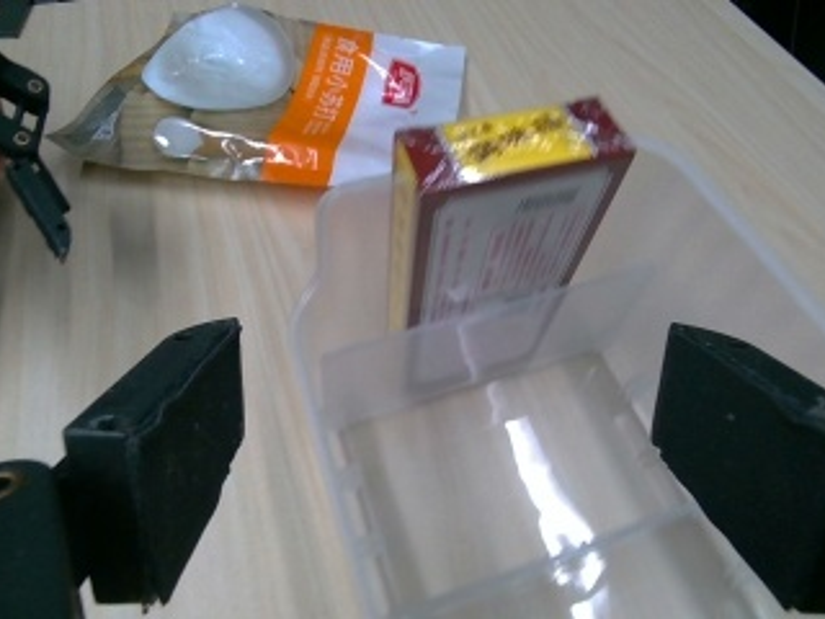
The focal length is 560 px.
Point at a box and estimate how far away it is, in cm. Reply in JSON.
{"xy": [509, 176], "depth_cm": 13.9}
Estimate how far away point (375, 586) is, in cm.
18.2
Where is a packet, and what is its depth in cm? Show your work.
Pixel: (266, 96)
Endpoints: (111, 78), (454, 116)
Apparent size = √((454 - 111)² + (116 - 78)²) = 345 px
Real size ≈ 19.8 cm
Depth = focal length · real size / apparent size = 560 · 19.8 / 345 = 32.1 cm
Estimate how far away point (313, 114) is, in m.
0.315
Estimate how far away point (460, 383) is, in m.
0.235
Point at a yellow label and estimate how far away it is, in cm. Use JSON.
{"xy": [532, 137], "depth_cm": 14.4}
